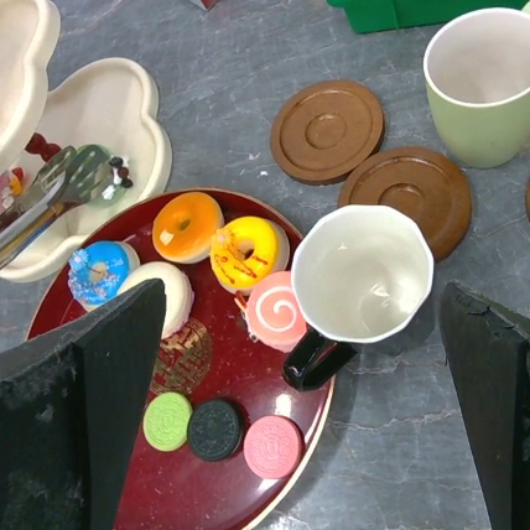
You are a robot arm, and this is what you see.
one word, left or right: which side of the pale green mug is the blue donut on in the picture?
Left
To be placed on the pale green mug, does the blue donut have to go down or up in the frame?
Up
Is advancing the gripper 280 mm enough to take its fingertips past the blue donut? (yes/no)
Yes
